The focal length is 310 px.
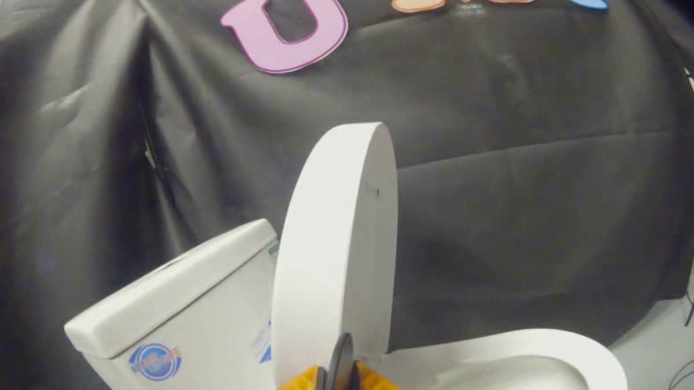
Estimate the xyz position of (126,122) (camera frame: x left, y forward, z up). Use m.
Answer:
(0.515, 0.598, 0.232)

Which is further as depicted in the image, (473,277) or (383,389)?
(473,277)

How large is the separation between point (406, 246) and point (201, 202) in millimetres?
453

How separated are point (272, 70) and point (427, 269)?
0.541 meters

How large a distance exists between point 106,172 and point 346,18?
24.08 inches

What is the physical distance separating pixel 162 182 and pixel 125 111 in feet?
0.768

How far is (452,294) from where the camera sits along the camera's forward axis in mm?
558

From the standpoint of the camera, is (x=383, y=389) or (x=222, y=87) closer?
(x=383, y=389)

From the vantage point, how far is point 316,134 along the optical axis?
57.8 cm

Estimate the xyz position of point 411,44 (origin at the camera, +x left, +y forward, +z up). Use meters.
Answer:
(-0.116, 0.508, 0.326)

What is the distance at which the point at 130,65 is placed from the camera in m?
0.596

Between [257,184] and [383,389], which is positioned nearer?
[383,389]

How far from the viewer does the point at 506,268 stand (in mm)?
524

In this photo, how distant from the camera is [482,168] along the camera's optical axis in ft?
1.680

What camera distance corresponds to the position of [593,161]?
0.459 meters

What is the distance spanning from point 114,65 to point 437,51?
74.5 cm

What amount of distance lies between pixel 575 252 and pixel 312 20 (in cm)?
72.9

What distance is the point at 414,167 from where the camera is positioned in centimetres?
54.3

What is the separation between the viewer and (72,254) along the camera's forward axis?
448 mm

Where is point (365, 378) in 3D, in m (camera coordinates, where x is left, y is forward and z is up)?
(-0.009, 0.111, -0.088)

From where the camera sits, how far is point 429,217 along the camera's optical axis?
548 millimetres
